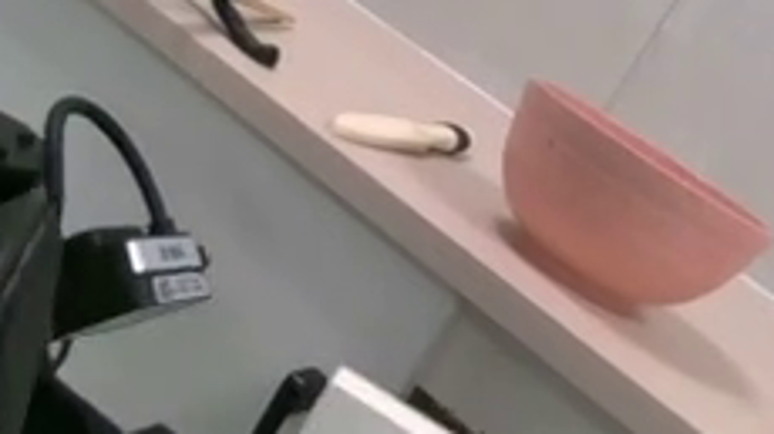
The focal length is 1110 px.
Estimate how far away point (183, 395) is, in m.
0.567
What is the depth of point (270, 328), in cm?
53.8
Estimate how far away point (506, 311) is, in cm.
45.9
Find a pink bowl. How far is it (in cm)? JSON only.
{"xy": [651, 237], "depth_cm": 48.6}
